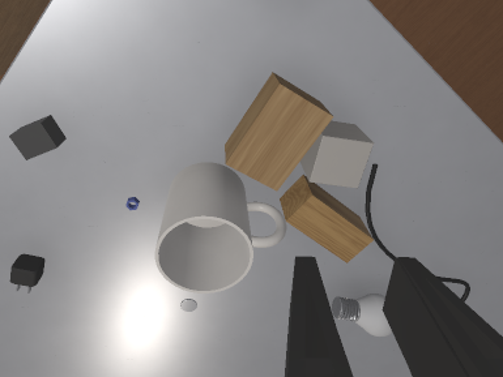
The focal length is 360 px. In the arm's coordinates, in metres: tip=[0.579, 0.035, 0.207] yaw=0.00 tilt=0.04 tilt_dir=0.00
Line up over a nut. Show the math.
Nut: pixel (132, 206)
Going straight down, the gripper lands at: (250, 57)
Offset right in the image ≈ -0.127 m
Offset up in the image ≈ -0.166 m
Image right, in the arm's axes = (cos(yaw), sin(yaw)) = (cos(0.00), sin(0.00)) = (1.000, 0.000)
Image up, in the arm's axes = (-sin(yaw), cos(yaw)) = (0.000, 1.000)
Move = offset right · image right + offset up · image up = -0.127 · (1.000, 0.000) + (-0.166) · (0.000, 1.000) = (-0.127, -0.166) m
New position = tip + move = (0.579, 0.035) + (-0.127, -0.166) = (0.452, -0.131) m
Length of the move = √((-0.127)² + (-0.166)²) = 0.209 m
Lined up before the move (within 0.02 m)? 0.209 ≥ 0.02, so no
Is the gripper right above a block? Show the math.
Block: pixel (276, 132)
Going straight down, the gripper lands at: (250, 57)
Offset right in the image ≈ 0.022 m
Offset up in the image ≈ -0.059 m
Image right, in the arm's axes = (cos(yaw), sin(yaw)) = (cos(0.00), sin(0.00)) = (1.000, 0.000)
Image up, in the arm's axes = (-sin(yaw), cos(yaw)) = (0.000, 1.000)
Move = offset right · image right + offset up · image up = 0.022 · (1.000, 0.000) + (-0.059) · (0.000, 1.000) = (0.022, -0.059) m
New position = tip + move = (0.579, 0.035) + (0.022, -0.059) = (0.601, -0.024) m
Length of the move = √(0.022² + (-0.059)²) = 0.063 m
Lined up (within 0.02 m)? 0.063 ≥ 0.02, so no
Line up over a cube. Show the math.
Cube: pixel (337, 155)
Going straight down, the gripper lands at: (250, 57)
Offset right in the image ≈ 0.081 m
Offset up in the image ≈ -0.081 m
Image right, in the arm's axes = (cos(yaw), sin(yaw)) = (cos(0.00), sin(0.00)) = (1.000, 0.000)
Image up, in the arm's axes = (-sin(yaw), cos(yaw)) = (0.000, 1.000)
Move = offset right · image right + offset up · image up = 0.081 · (1.000, 0.000) + (-0.081) · (0.000, 1.000) = (0.081, -0.081) m
New position = tip + move = (0.579, 0.035) + (0.081, -0.081) = (0.660, -0.046) m
Length of the move = √(0.081² + (-0.081)²) = 0.115 m
Lined up before the move (within 0.02 m)? 0.115 ≥ 0.02, so no
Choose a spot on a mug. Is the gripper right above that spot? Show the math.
Mug: pixel (209, 241)
Going straight down, the gripper lands at: (250, 57)
Offset right in the image ≈ -0.041 m
Offset up in the image ≈ -0.195 m
Image right, in the arm's axes = (cos(yaw), sin(yaw)) = (cos(0.00), sin(0.00)) = (1.000, 0.000)
Image up, in the arm's axes = (-sin(yaw), cos(yaw)) = (0.000, 1.000)
Move = offset right · image right + offset up · image up = -0.041 · (1.000, 0.000) + (-0.195) · (0.000, 1.000) = (-0.041, -0.195) m
New position = tip + move = (0.579, 0.035) + (-0.041, -0.195) = (0.538, -0.160) m
Length of the move = √((-0.041)² + (-0.195)²) = 0.199 m
Lined up (within 0.02 m)? 0.199 ≥ 0.02, so no
